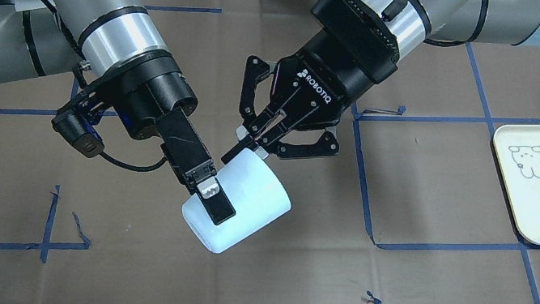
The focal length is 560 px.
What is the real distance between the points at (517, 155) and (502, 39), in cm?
36.4
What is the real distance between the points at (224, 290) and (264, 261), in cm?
7.4
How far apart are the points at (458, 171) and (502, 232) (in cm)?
12.0
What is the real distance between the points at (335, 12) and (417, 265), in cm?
50.7
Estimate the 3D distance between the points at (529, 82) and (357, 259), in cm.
49.5
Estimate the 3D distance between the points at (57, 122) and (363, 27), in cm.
28.1
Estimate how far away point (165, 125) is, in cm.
48.0
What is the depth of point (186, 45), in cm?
103.7
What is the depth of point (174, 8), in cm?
109.0
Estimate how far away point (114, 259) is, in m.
0.84
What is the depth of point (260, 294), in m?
0.82
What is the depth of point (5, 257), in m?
0.83
